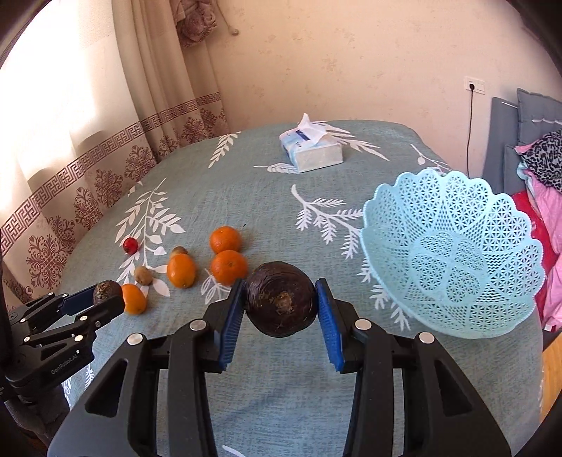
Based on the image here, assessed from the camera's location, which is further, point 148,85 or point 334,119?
point 334,119

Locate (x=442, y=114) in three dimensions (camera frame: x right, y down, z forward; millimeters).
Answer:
(950, -675, 839)

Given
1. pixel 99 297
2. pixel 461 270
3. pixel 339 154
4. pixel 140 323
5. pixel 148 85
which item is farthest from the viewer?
pixel 148 85

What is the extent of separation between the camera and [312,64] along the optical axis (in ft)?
2.819

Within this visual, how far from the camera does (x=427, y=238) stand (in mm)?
214

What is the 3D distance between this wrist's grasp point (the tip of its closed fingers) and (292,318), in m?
0.030

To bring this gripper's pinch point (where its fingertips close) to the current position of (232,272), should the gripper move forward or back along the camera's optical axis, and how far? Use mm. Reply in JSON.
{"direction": "forward", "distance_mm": 88}

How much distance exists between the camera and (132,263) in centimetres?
29.2

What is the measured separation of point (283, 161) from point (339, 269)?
29.3 centimetres

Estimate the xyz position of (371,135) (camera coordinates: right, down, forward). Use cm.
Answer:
(22.4, -23.2, 45.4)

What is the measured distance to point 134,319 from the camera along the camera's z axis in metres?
0.210

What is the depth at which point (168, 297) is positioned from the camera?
234 millimetres

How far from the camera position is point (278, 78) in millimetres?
935

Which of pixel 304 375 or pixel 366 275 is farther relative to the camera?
pixel 366 275

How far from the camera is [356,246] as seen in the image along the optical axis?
9.36 inches

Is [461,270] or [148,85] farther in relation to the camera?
[148,85]

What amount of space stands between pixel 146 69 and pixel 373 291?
2.917 feet

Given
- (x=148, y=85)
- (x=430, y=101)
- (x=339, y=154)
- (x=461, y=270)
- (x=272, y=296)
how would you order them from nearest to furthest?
(x=272, y=296) → (x=461, y=270) → (x=339, y=154) → (x=148, y=85) → (x=430, y=101)

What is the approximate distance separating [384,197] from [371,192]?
83mm

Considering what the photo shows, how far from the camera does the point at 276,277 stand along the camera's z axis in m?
0.106

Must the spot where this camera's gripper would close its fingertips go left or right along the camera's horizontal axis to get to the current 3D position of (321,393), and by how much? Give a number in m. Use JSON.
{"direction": "right", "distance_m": 0.032}

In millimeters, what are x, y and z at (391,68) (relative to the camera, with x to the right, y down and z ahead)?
(589, -846, 771)

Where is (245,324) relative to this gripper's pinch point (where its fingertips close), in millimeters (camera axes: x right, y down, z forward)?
(-33, 54, 64)

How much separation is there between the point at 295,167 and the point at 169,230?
251 millimetres

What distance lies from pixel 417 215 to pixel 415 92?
1.098 metres

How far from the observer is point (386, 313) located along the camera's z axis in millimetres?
171

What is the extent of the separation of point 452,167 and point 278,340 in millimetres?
1507
